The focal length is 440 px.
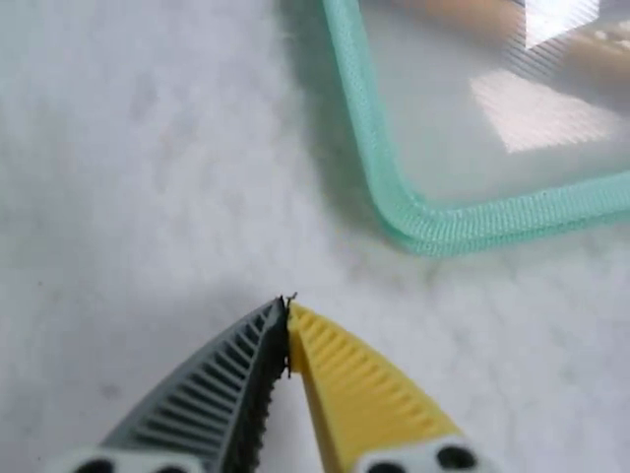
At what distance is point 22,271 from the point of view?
17.2 cm

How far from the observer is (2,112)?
18.3cm

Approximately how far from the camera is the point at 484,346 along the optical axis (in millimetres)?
161

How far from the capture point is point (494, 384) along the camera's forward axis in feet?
0.520

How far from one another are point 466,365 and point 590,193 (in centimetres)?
7.3

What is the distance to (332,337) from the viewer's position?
0.388 feet

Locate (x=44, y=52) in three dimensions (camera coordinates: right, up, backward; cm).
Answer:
(-11.4, 7.9, -18.8)

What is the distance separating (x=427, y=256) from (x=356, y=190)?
1.43 inches

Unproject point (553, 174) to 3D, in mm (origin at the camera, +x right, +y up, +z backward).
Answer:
(89, 24, -167)

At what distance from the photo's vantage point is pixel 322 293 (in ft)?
0.547

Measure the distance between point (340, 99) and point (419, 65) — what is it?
0.115 feet

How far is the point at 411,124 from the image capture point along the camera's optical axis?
0.174 metres

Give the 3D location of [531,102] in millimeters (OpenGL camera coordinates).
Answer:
(83, 53, -173)

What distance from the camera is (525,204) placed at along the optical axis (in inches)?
6.13

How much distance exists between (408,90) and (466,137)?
29 millimetres

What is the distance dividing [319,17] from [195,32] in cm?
5.1

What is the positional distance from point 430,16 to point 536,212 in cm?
9.0

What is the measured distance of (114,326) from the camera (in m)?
0.165
